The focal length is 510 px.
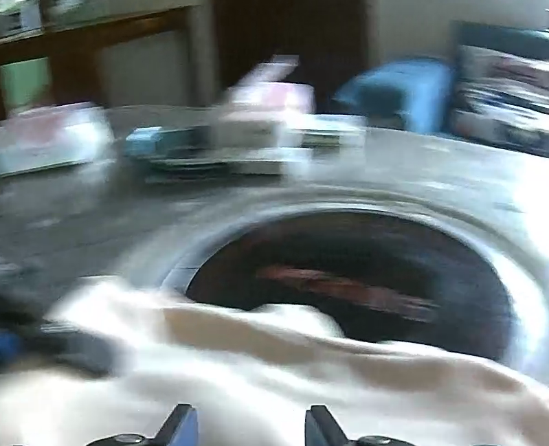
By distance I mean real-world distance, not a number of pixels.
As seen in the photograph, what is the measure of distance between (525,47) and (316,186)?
1.706 meters

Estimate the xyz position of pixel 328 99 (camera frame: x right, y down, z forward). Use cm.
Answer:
(27.0, -62.3, 251.4)

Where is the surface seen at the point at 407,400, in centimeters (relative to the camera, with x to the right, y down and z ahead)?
(6.0, 7.8, 21.2)

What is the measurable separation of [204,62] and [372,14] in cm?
97.1

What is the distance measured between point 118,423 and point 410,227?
0.283 m

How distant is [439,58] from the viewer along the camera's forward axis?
199.8cm

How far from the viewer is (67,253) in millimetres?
387

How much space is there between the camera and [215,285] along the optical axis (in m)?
0.343

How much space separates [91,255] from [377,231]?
22.5 centimetres

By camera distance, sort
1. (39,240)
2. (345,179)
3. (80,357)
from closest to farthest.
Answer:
(80,357), (39,240), (345,179)

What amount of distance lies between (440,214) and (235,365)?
9.97 inches

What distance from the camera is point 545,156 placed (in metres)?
1.492

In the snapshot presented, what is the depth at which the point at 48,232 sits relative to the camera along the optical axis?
1.400ft

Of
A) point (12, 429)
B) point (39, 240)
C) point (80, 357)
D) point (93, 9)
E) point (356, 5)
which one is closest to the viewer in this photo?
point (12, 429)

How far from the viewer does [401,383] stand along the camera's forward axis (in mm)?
220

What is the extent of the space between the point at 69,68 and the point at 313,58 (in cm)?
137.7

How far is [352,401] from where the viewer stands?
21.8cm

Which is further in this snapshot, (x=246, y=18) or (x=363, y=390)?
(x=246, y=18)

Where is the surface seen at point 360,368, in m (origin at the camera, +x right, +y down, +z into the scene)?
(0.041, 0.067, 0.230)

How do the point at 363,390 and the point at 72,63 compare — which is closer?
the point at 363,390

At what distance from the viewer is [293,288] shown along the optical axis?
0.333m

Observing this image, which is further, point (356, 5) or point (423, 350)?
point (356, 5)

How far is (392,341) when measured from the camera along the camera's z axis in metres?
0.280
